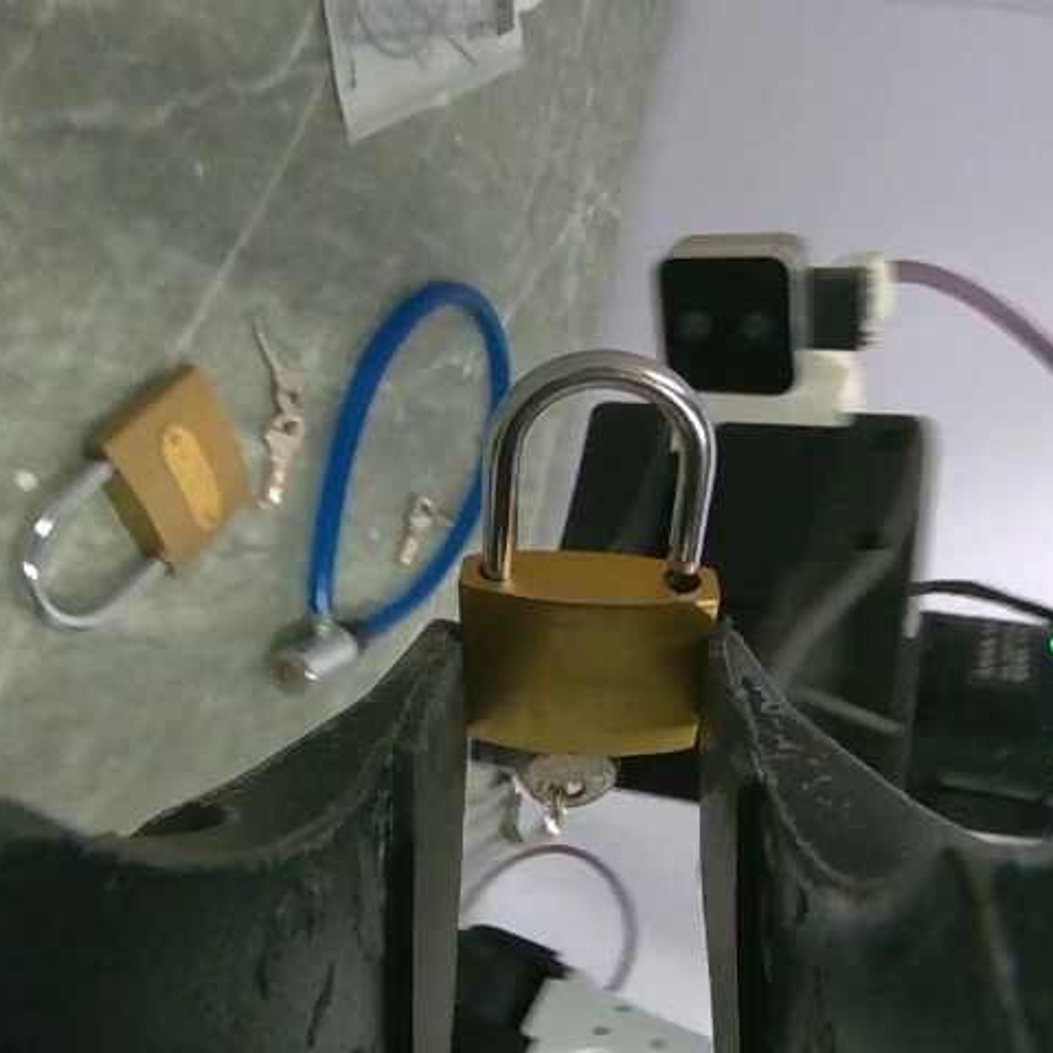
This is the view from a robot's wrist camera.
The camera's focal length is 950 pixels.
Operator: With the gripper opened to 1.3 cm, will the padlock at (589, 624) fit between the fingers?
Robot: no
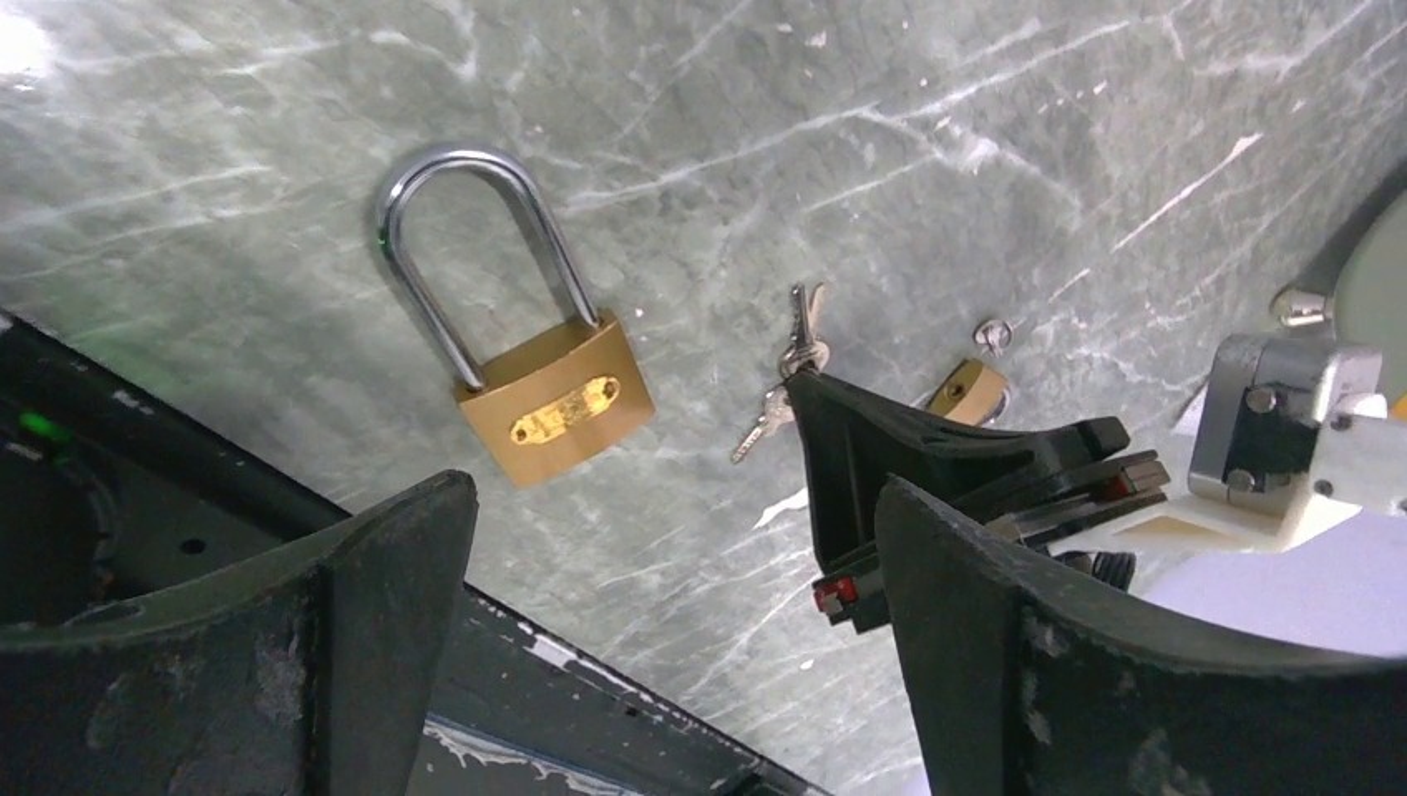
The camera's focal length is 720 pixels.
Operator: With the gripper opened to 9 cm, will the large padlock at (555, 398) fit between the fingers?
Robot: yes
